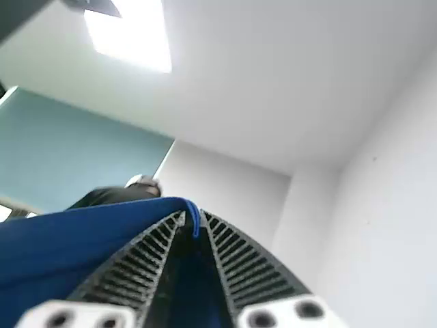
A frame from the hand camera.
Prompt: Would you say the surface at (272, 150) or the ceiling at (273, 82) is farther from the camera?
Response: the surface at (272, 150)

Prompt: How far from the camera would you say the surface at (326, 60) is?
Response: 77.8 centimeters

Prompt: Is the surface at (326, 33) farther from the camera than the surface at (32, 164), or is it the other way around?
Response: the surface at (32, 164)

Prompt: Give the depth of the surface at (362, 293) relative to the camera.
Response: 63.9 centimeters

